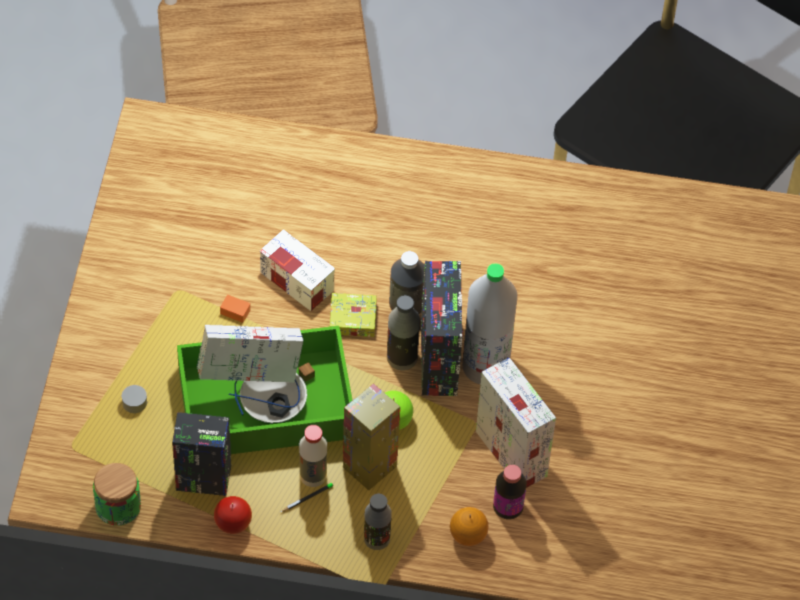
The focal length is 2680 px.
Question: Find the distance between the block at 235,308 and the bottle at 377,523. Report lengths in feet.
Answer: 2

Question: What's the distance from my viewpoint to the bottle at 377,523? Report lengths in feet.
Answer: 15

Question: Estimate, in the real 3D scene, the distance from the spot at 293,530 to the spot at 350,256. Report lengths in feet.
Answer: 2

Question: Let me know the depth of the block at 235,308. Report lengths in feet.
Answer: 16

Question: Work out how far the spot at 55,524 is from the spot at 395,198. Report lengths in feet.
Answer: 3

Question: How far off is the spot at 168,58 from the spot at 401,348? Report lengths in feet.
Answer: 4

